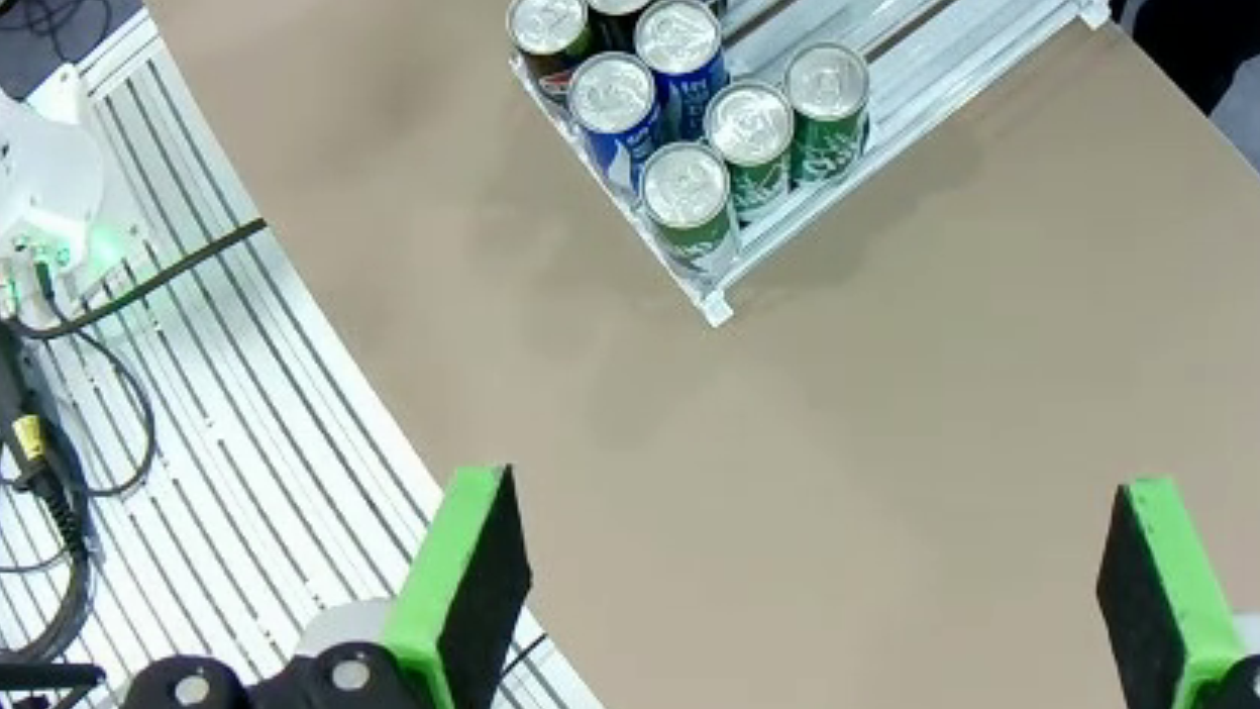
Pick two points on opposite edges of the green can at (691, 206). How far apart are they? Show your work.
True size: about 4.6 cm
Edges: (647, 213), (728, 202)
Size in the image = sqrt((728 - 647)^2 + (213 - 202)^2) = 82 px
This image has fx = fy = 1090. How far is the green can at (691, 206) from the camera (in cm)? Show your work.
Distance = focal length * true size / size in the image = 1090 * 4.6 / 82 = 61.1 cm
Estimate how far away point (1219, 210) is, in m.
0.754
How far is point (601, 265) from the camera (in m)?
0.748
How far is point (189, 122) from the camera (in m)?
0.925
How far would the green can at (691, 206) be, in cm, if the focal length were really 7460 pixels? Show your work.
Distance = focal length * true size / size in the image = 7460 * 4.6 / 82 = 418.5 cm
